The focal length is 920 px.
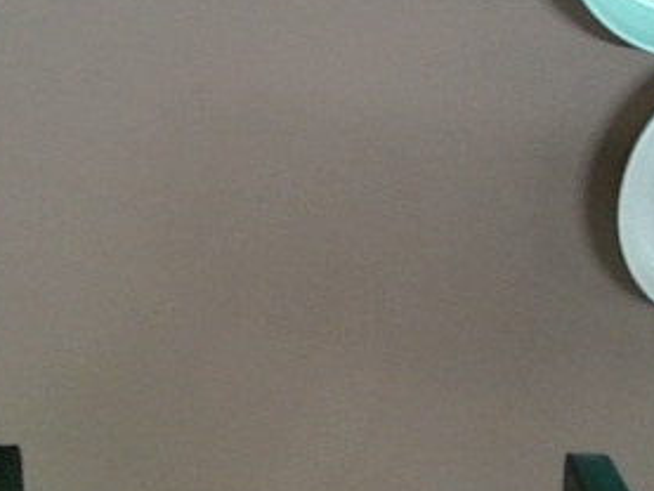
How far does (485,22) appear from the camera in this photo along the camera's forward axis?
52.5 cm

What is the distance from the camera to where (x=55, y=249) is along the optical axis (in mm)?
559

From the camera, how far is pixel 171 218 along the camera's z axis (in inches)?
22.01

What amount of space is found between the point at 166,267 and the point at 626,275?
0.304 meters

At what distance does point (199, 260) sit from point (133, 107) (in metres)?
0.106

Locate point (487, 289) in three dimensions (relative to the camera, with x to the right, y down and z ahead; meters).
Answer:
(0.106, 0.028, 0.608)

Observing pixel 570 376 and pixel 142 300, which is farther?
pixel 570 376

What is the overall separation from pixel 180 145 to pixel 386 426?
24.9 cm

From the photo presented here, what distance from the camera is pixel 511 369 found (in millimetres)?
639

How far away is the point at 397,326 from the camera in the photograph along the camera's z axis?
0.612 metres

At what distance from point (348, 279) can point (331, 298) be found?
17 millimetres

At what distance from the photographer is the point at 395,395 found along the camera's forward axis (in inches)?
25.06

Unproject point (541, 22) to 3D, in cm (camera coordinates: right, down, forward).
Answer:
(12.7, -13.2, 52.8)

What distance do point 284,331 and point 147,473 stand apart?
141mm

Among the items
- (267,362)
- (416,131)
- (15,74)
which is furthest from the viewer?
(267,362)

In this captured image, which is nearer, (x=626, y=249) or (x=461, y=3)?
(x=461, y=3)

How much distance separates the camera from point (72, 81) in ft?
1.685

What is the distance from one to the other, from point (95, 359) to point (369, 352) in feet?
0.581

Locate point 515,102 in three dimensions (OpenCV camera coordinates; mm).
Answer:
(115, -87, 550)

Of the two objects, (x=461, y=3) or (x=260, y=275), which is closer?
(x=461, y=3)

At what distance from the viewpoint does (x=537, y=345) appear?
0.632 metres

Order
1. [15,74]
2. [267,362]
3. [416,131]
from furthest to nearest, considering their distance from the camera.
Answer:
1. [267,362]
2. [416,131]
3. [15,74]

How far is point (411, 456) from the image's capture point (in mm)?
662
